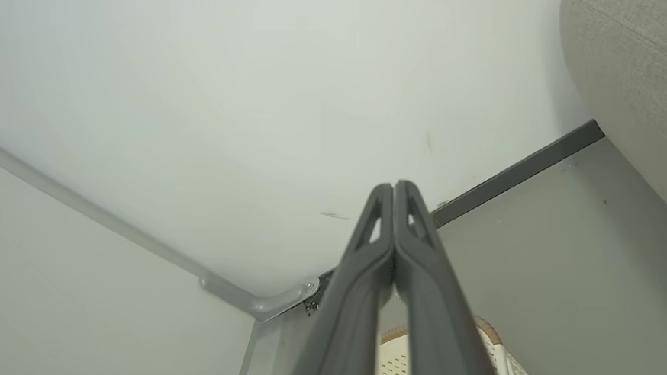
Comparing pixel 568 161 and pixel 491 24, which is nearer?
pixel 491 24

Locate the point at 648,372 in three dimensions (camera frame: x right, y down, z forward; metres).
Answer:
(0.349, 0.207, 0.383)

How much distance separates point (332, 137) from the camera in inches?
25.15

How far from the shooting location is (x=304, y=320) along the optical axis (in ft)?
2.94

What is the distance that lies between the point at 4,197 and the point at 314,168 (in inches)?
20.87

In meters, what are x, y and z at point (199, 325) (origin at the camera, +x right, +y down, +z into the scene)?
(-0.275, 0.285, 0.822)

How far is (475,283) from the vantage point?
2.039 feet

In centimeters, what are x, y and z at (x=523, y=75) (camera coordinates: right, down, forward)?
(28.1, -16.6, 53.1)

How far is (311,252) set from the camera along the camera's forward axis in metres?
0.84

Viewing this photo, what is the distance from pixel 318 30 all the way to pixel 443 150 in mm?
281

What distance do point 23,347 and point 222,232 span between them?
352mm

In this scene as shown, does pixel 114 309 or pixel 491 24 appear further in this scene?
pixel 114 309

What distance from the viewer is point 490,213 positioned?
67.9cm

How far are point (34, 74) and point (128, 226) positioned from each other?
0.33 meters

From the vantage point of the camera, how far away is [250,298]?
3.006ft

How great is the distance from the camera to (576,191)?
574mm

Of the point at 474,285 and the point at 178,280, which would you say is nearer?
the point at 474,285

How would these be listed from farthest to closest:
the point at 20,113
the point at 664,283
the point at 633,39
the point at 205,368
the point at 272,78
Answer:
the point at 205,368 → the point at 20,113 → the point at 272,78 → the point at 664,283 → the point at 633,39

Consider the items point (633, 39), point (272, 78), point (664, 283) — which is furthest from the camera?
point (272, 78)

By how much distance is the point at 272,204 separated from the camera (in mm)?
757

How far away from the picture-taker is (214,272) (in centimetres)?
90.7

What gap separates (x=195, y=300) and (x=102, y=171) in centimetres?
31.9
